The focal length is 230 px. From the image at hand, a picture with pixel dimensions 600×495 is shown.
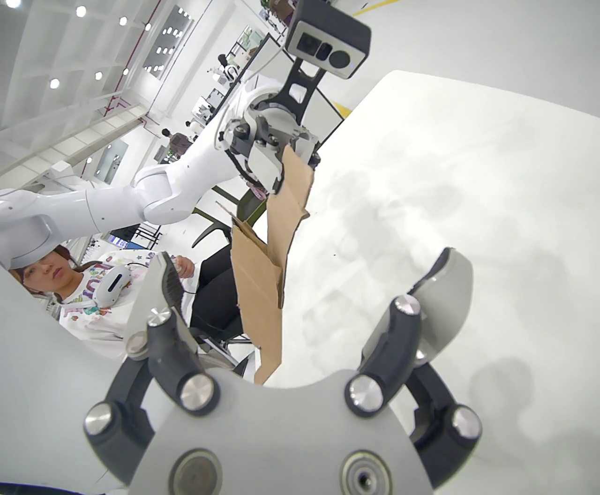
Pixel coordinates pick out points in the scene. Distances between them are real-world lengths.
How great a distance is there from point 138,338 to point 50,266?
3.251 feet

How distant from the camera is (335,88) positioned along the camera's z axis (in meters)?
1.970

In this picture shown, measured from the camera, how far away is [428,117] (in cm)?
36.9

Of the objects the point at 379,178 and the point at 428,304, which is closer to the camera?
the point at 428,304

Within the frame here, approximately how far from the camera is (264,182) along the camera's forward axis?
0.579 ft

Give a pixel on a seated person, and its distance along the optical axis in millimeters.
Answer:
(94, 291), 752 millimeters

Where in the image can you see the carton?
[262,272]

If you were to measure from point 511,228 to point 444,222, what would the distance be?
0.231ft

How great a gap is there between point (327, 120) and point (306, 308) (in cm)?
120.9

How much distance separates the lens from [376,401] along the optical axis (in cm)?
5.4

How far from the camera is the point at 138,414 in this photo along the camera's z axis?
61 millimetres

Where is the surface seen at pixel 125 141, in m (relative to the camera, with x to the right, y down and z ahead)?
(-3.791, -2.083, 4.894)

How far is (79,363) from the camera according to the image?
33.3 cm

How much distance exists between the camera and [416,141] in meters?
0.369

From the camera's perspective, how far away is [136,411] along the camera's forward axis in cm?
6.1

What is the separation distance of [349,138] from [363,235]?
280 millimetres

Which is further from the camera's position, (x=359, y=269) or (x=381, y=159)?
(x=381, y=159)

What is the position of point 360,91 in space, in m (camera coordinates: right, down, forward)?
(0.505, -1.070, 1.641)

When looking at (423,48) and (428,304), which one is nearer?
(428,304)
